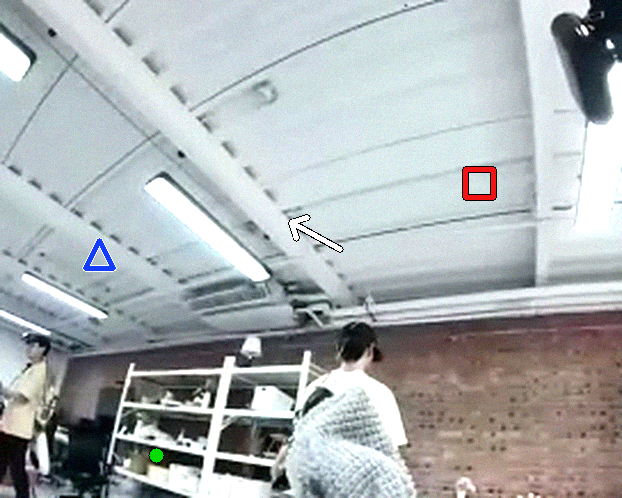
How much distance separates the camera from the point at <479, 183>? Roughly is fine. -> 2.4 m
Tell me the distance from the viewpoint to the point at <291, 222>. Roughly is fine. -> 3.2 m
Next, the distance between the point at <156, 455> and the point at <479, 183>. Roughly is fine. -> 4.5 m
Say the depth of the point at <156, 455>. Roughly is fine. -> 3.7 m
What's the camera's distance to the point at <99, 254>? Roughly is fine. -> 4.2 m
